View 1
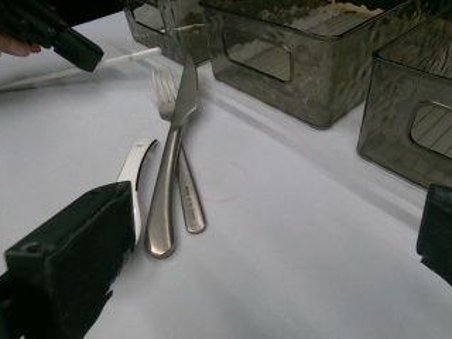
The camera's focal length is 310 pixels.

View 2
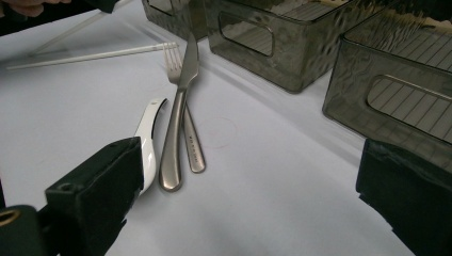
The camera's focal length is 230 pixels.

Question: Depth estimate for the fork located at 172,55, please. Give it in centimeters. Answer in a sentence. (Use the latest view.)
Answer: The fork located at 172,55 is at a depth of 32.5 cm.

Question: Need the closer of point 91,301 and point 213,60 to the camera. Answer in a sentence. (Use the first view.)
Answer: Out of point 91,301 and point 213,60, closest to the camera is point 91,301.

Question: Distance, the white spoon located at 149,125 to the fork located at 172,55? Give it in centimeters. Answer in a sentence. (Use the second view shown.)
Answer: Between the white spoon located at 149,125 and the fork located at 172,55, the distance is 14.9 cm.

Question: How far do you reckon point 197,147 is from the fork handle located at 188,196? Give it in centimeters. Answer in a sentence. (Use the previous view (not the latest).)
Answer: Between point 197,147 and the fork handle located at 188,196, the distance is 5.5 cm.

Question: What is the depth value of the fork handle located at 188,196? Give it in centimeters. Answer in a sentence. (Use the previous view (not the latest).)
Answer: The camera sees the fork handle located at 188,196 at a depth of 21.3 cm.

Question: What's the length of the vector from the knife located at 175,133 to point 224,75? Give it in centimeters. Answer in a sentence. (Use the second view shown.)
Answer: From the knife located at 175,133 to point 224,75 it is 10.9 cm.

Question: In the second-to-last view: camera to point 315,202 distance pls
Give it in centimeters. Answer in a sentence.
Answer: Point 315,202 sits 19.6 cm from the camera.

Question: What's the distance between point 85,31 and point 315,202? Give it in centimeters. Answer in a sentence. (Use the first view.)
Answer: Measured point to point, point 85,31 and point 315,202 are 48.7 cm apart.

